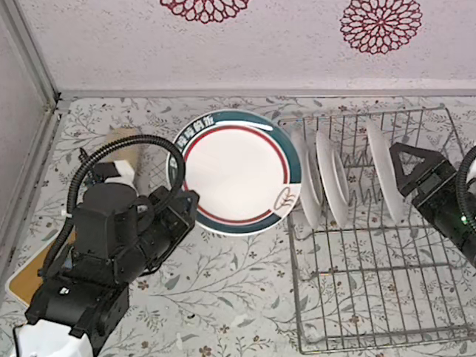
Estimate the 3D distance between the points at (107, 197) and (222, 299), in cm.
40.3
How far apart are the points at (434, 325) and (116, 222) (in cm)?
55.1
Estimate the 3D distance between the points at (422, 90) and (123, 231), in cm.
86.5
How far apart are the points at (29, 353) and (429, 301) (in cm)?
62.2
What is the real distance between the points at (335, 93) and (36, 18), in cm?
64.9
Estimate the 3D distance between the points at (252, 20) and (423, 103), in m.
0.42
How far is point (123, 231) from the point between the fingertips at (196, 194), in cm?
20.4
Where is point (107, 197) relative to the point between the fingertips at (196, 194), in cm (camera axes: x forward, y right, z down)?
-19.5, -6.5, -1.3
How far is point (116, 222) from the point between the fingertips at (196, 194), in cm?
21.4
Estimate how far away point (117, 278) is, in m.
0.59
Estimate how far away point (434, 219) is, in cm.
65.5
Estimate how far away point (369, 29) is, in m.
1.16
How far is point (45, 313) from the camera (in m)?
0.54
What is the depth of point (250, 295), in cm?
93.3
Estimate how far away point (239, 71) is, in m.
1.24
